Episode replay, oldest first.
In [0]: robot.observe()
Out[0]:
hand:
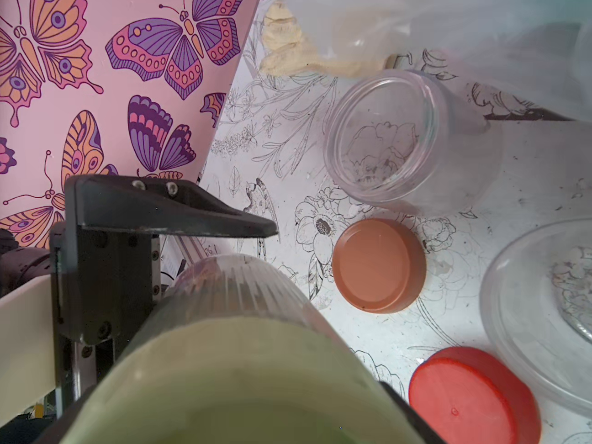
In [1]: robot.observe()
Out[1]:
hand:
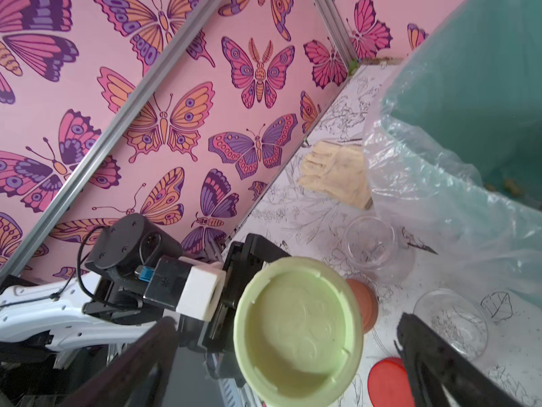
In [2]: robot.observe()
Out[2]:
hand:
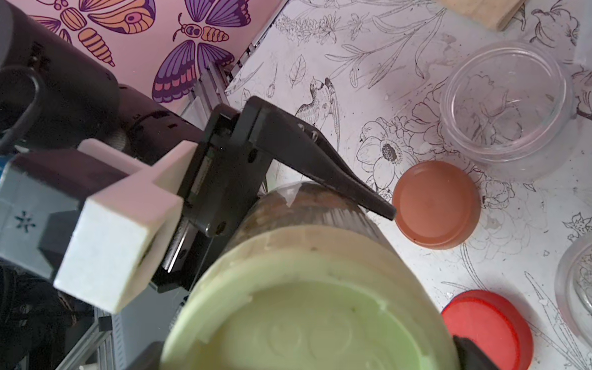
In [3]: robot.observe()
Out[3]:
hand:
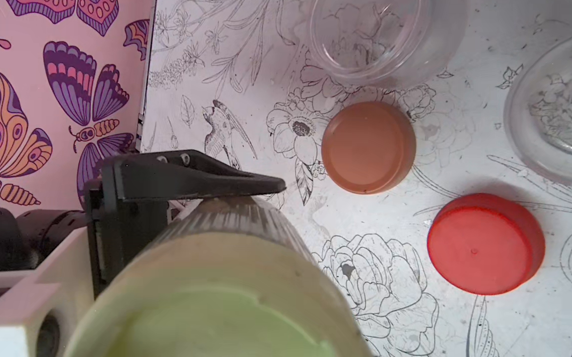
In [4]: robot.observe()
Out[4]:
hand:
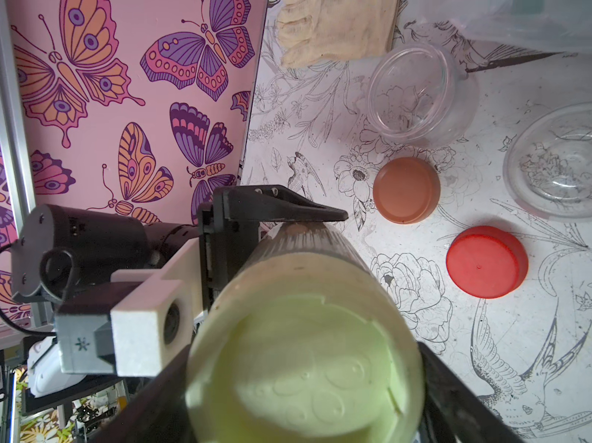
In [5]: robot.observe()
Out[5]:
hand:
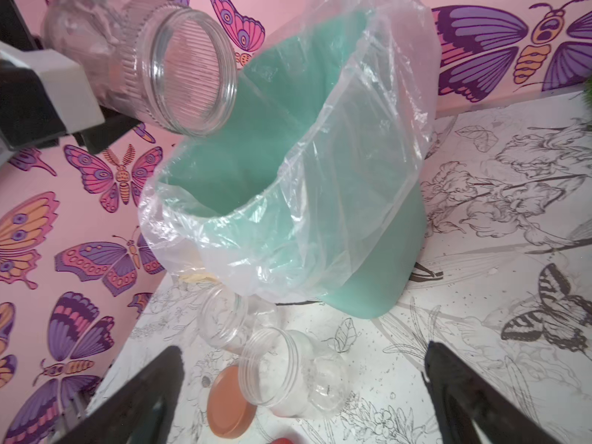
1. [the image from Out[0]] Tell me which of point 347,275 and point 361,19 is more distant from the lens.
Point 347,275.
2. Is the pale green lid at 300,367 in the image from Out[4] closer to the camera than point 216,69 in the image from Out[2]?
Yep.
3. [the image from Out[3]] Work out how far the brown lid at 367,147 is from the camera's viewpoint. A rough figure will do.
About 34 centimeters.
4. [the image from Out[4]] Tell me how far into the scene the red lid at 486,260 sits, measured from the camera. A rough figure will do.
About 25 centimeters.
